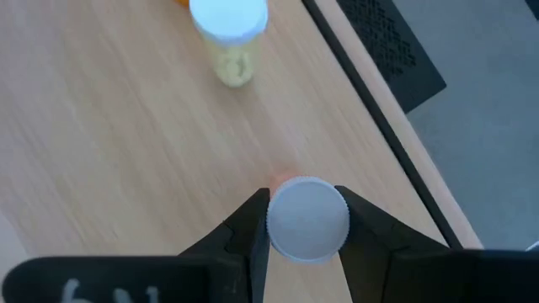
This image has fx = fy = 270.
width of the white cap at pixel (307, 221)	2.5 cm
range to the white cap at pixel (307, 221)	8.5 cm
